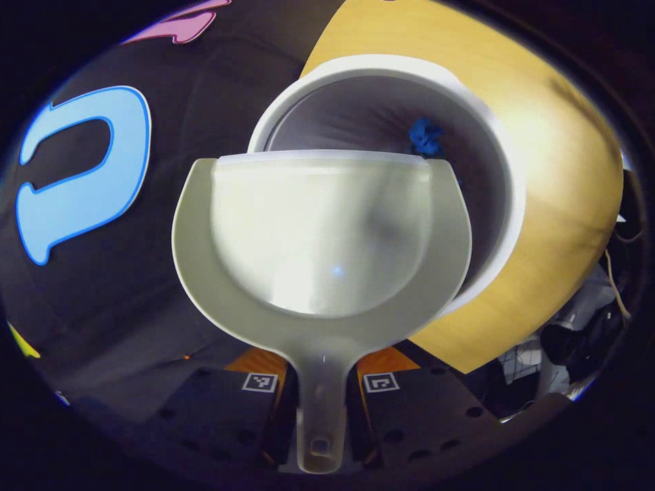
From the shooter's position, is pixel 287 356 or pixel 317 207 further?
pixel 317 207

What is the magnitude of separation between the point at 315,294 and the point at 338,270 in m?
0.023

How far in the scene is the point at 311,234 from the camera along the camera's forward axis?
134 mm

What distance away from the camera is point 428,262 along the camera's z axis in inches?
5.12

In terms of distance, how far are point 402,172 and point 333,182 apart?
46 millimetres

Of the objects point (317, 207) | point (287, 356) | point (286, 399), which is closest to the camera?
point (286, 399)

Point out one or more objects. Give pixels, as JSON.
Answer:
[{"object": "garbage bin", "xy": [500, 170]}, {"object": "light wooden desktop", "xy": [565, 157]}]

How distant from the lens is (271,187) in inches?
5.16

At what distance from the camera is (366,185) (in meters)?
0.131

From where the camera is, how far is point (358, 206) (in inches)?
5.23

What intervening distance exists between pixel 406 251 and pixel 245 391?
0.124 meters

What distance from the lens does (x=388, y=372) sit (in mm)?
73

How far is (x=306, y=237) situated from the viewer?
0.134 meters

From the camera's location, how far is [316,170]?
0.129 m

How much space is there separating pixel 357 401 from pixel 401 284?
88 millimetres

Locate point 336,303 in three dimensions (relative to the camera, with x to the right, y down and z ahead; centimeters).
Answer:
(0.6, 4.2, 13.3)

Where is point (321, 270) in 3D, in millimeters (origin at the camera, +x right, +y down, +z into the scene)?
(-4, 18, 134)

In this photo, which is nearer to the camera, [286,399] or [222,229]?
[286,399]
